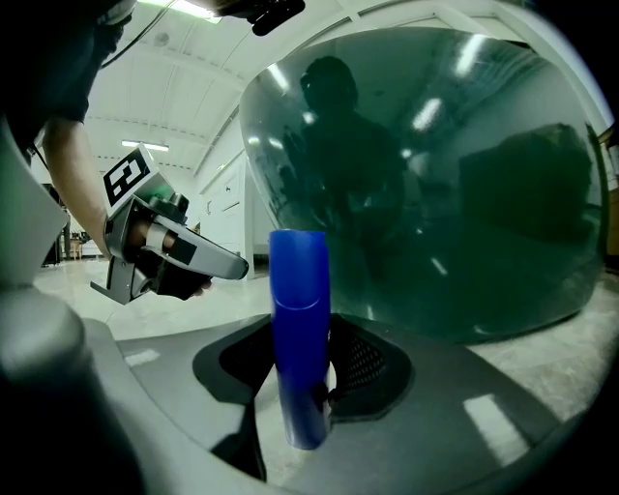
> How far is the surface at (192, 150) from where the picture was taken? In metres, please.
about 2.90 m
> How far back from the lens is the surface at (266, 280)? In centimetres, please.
about 73 cm
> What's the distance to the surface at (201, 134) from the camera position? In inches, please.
about 97 in
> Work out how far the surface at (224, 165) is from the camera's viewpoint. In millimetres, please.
about 856 mm
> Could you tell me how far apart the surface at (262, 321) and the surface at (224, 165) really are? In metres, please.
about 1.12 m
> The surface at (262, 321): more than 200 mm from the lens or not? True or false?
false
